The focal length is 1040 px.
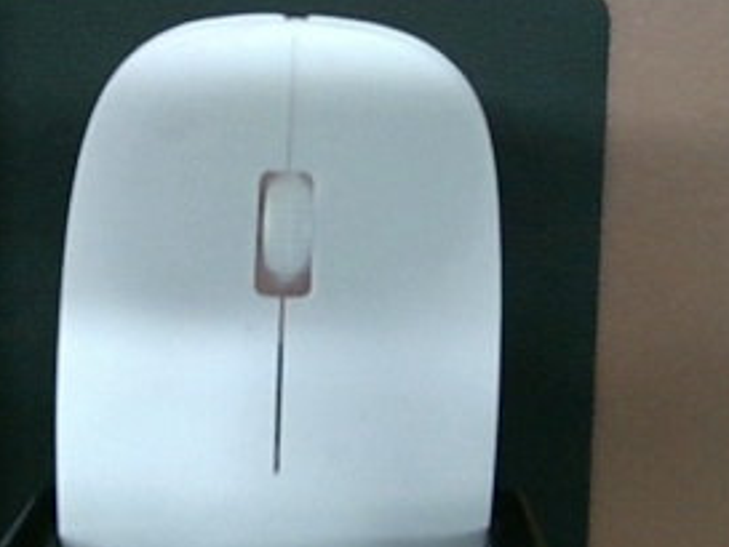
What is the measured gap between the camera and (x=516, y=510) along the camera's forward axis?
0.151m

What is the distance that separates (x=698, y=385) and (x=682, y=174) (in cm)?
4.9

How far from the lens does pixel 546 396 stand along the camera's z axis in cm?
24.1

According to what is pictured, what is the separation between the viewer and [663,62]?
22.3 centimetres

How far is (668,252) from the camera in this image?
23.4 cm

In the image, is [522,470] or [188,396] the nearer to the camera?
[188,396]

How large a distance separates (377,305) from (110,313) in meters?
0.036

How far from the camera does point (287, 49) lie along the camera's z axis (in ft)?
0.473

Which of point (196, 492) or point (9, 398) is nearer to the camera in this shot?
point (196, 492)

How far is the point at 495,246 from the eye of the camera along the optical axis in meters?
0.147

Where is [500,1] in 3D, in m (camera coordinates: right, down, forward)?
(0.029, -0.059, 0.219)

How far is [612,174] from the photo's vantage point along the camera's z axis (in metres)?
0.230

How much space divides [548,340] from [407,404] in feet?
0.321

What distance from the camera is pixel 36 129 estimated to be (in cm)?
22.8

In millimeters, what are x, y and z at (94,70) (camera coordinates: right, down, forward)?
(-60, -45, 225)

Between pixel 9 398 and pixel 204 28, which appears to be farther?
pixel 9 398

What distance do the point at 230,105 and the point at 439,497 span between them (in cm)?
6.2
